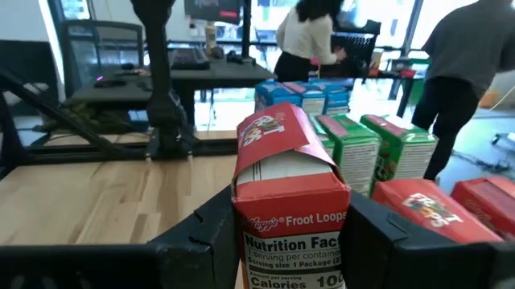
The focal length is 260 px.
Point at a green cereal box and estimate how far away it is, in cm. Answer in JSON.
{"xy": [356, 140], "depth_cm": 24.5}
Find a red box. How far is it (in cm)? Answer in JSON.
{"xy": [414, 197], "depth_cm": 16.2}
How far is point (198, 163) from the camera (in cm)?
71.0
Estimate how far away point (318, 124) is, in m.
0.278
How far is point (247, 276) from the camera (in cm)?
8.8
